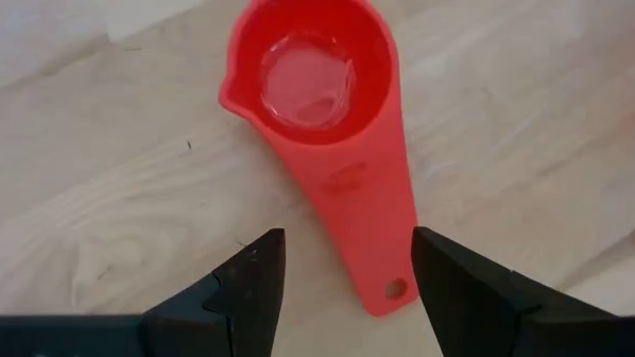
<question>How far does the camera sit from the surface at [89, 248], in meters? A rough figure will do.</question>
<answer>0.13 meters</answer>
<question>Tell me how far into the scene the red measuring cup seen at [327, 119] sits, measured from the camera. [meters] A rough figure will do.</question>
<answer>0.14 meters</answer>
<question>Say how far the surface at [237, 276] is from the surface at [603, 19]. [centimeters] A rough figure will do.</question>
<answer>22 centimeters</answer>
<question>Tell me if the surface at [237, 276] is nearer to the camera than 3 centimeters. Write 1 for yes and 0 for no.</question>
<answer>0</answer>
